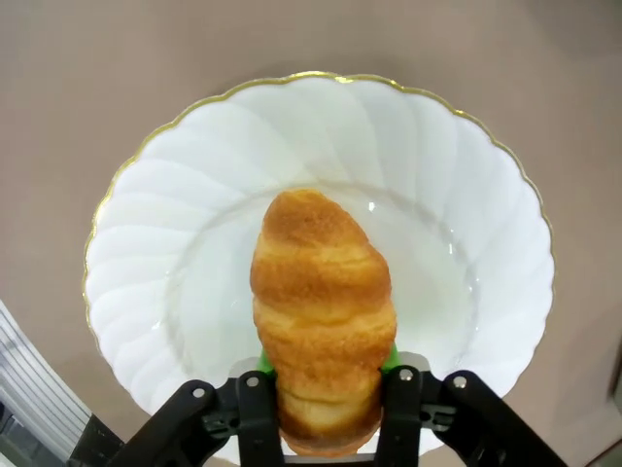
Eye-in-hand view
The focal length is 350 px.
How far into the scene is the spot at pixel (227, 58), counting from the camera?
A. 18.0 centimeters
B. 11.1 centimeters
B
Please give distance of the spot at pixel (125, 281) from the croissant at pixel (322, 292).
A. 14.0 centimeters
B. 8.8 centimeters
B
Compute the depth of the croissant at pixel (322, 292) in camera coordinates.
A. 9.9 centimeters
B. 78.2 centimeters
C. 19.7 centimeters
D. 39.3 centimeters
A
4.9 centimeters: is the spot at pixel (418, 135) farther than that from the camera?
A. Yes
B. No
A
The spot at pixel (582, 148) to the spot at pixel (227, 58), how far?
A. 7.8 centimeters
B. 15.6 centimeters
C. 3.9 centimeters
D. 1.9 centimeters
B
